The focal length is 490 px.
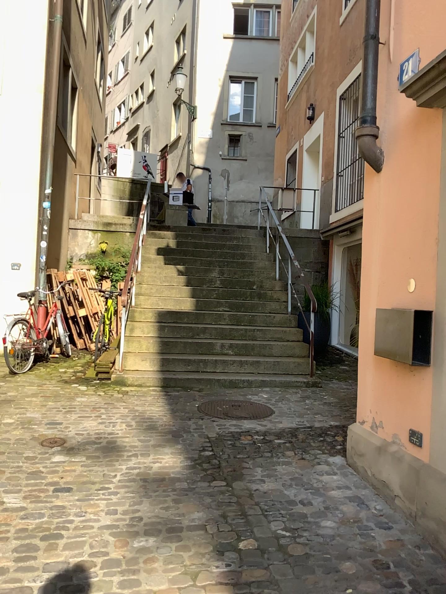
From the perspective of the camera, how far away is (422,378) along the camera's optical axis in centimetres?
258

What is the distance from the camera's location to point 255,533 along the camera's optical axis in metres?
2.43

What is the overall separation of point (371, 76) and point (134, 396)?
343cm

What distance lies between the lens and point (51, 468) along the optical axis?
3.11 m

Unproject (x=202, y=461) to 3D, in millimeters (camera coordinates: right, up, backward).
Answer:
(-146, -1116, -3303)

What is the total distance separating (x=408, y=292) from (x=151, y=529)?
186cm

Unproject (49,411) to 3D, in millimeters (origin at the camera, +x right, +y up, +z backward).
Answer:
(-1535, -1012, -4320)

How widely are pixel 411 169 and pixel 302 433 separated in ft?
7.09

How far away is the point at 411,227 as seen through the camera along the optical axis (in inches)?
109

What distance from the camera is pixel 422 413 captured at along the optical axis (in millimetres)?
2574

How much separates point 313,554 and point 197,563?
0.54 meters

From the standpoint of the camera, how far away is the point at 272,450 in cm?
354

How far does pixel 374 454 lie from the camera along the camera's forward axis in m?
2.97

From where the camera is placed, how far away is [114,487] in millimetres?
2873

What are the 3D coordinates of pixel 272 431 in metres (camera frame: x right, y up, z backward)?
(0.38, -1.09, -3.94)

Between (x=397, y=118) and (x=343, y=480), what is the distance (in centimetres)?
222

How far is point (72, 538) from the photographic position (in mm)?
2338
